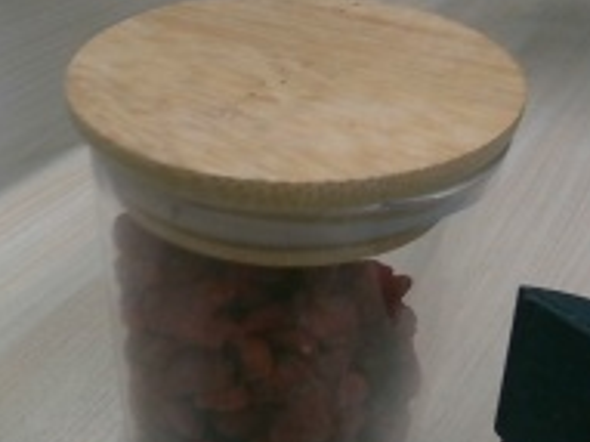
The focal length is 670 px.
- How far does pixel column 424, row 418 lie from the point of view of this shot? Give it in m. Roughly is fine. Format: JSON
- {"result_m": 0.20}
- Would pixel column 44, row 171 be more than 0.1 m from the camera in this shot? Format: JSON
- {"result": true}
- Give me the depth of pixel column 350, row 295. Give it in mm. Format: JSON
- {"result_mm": 128}
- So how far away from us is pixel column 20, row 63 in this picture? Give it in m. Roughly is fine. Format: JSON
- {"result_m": 0.41}
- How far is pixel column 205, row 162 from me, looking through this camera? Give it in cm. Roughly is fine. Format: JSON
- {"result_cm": 11}
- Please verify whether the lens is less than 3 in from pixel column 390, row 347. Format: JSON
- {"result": false}
